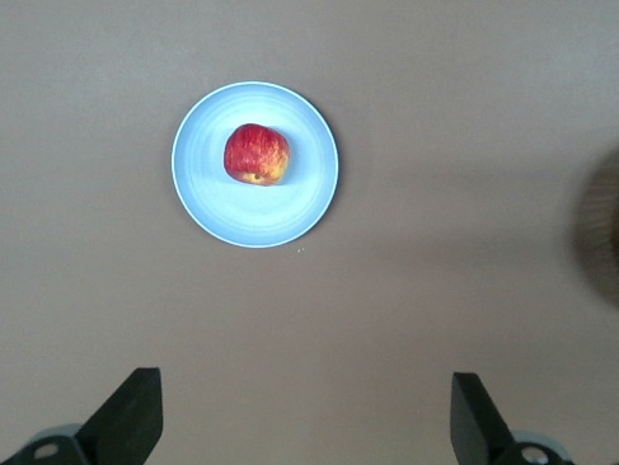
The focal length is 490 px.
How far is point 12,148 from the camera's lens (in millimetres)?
627

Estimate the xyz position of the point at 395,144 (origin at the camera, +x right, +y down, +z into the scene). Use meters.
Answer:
(0.106, -0.109, 0.597)

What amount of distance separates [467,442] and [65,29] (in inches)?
25.18

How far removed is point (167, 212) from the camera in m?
0.634

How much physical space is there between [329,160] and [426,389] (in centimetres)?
33.8

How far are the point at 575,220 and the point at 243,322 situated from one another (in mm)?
447

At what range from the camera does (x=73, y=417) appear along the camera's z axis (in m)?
0.709

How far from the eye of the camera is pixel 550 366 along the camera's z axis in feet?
2.132

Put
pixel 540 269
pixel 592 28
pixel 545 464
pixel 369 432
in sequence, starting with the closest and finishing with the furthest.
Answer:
pixel 545 464 < pixel 592 28 < pixel 540 269 < pixel 369 432

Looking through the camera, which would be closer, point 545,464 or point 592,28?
point 545,464

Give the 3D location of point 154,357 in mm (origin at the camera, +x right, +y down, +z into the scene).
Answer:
(-208, 168, 681)

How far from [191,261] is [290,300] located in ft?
0.452

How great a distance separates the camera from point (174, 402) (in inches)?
27.34

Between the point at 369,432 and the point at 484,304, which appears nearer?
the point at 484,304

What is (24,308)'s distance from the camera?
0.676 meters

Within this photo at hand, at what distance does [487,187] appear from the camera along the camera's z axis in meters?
0.601

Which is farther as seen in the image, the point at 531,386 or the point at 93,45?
the point at 531,386

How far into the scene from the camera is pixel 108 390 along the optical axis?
69.6 cm

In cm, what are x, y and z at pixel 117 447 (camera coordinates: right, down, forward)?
(-4.7, 5.3, 12.6)

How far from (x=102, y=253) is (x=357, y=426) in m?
0.413

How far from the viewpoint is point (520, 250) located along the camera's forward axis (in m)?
0.617

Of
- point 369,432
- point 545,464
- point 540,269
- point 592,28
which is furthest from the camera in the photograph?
point 369,432

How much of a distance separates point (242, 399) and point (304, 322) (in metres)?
0.143
